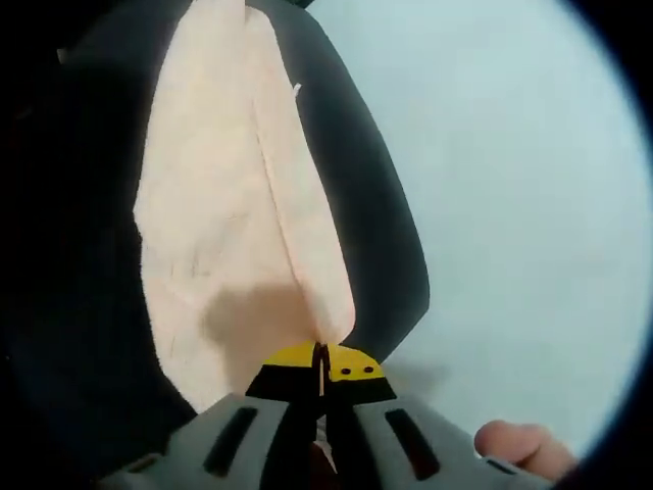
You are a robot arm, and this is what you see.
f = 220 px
Let me know whether pixel <431, 199> is farther from the camera than 28 cm.
[A] Yes
[B] No
Answer: A
Let me know whether pixel <440, 393> is farther from the camera than 74 cm.
[A] Yes
[B] No
Answer: B
Let me know whether pixel <377, 327> is farther from the camera than 13 cm.
[A] Yes
[B] No
Answer: A
